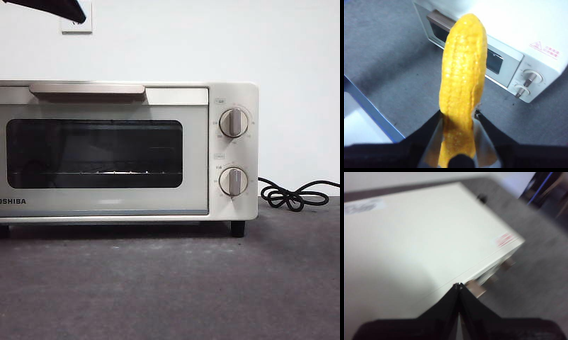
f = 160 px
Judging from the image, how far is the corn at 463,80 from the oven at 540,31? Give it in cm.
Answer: 23.9
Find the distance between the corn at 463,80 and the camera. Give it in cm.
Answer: 10.7
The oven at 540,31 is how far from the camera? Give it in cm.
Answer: 27.9
